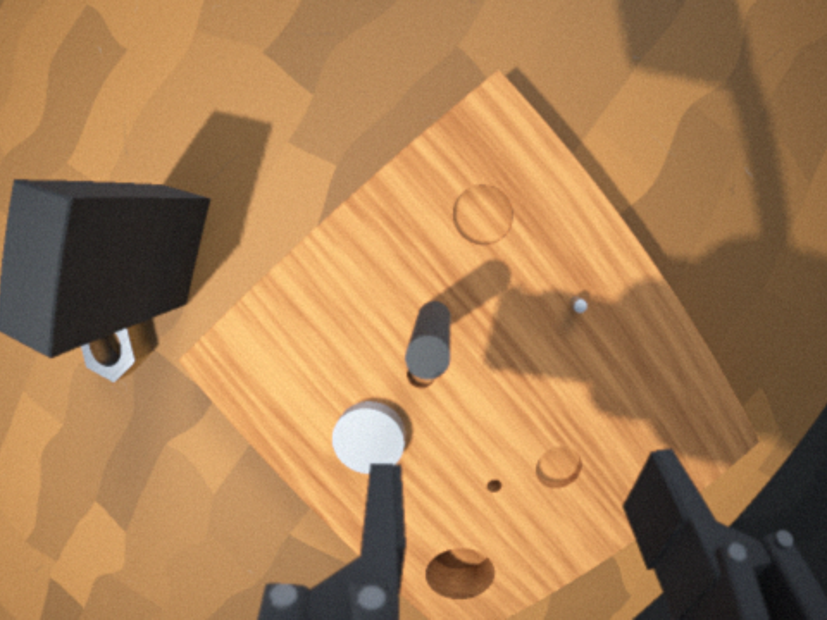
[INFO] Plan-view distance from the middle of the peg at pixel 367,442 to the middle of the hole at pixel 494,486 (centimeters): 6 centimeters
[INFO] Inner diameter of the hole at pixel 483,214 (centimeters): 2 centimeters
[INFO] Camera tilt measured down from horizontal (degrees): 78 degrees
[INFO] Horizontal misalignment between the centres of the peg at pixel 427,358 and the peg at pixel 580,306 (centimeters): 5 centimeters
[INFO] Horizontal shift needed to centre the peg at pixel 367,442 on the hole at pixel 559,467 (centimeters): 8 centimeters
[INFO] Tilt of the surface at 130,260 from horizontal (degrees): 90 degrees
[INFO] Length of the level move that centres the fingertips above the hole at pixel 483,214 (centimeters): 6 centimeters
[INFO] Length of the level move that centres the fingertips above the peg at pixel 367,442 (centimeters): 6 centimeters
